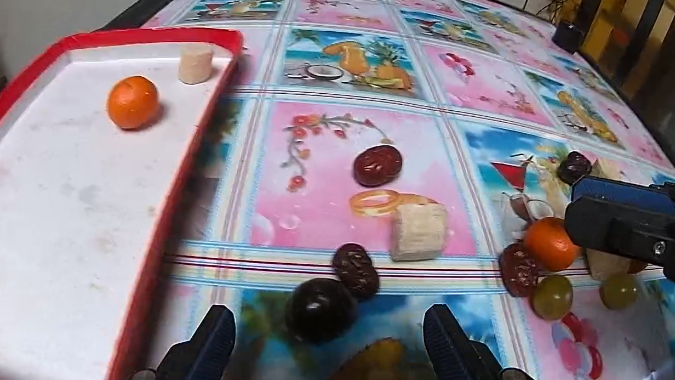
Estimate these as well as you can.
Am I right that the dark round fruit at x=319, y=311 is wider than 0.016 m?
yes
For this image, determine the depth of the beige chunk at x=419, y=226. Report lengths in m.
0.15 m
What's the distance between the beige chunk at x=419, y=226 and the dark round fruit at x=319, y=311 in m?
0.06 m
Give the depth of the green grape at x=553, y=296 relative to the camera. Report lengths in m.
0.14 m
